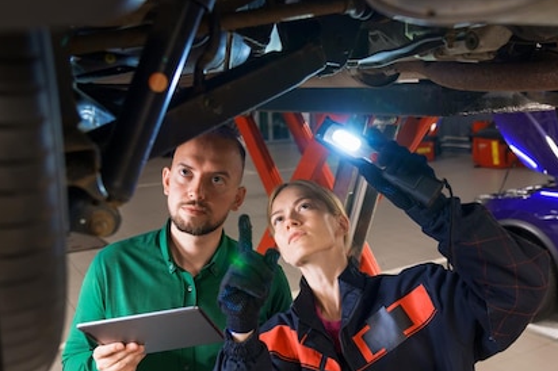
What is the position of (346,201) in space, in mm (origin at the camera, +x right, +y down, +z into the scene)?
(303, 72, 2741)

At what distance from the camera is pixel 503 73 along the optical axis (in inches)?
44.2

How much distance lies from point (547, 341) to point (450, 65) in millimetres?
2663

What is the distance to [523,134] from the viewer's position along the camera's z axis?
2.75 meters

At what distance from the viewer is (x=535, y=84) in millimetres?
1093

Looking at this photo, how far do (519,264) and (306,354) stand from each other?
18.0 inches

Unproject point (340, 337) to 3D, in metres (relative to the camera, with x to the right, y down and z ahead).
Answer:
(0.13, 0.31, 1.21)

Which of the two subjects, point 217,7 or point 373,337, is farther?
point 373,337

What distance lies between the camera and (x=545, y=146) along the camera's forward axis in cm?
274

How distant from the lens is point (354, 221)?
2623 millimetres

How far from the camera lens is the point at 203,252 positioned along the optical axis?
1380mm

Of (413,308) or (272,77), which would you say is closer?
(272,77)

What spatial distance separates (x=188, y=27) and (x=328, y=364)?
2.75 feet

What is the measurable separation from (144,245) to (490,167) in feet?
29.6

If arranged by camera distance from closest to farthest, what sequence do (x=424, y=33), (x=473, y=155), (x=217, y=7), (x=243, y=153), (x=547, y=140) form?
(x=217, y=7) → (x=424, y=33) → (x=243, y=153) → (x=547, y=140) → (x=473, y=155)

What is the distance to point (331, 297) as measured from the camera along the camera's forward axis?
1.31 metres

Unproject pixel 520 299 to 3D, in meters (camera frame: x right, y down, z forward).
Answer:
(0.46, 0.22, 1.14)

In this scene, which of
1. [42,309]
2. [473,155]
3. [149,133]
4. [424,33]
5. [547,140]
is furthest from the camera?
[473,155]

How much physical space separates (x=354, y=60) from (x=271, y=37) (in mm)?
184

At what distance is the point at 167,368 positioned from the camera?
1287 mm

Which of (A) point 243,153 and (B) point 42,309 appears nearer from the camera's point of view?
(B) point 42,309

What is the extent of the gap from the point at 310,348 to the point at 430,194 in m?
0.40

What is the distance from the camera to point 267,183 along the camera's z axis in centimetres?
307
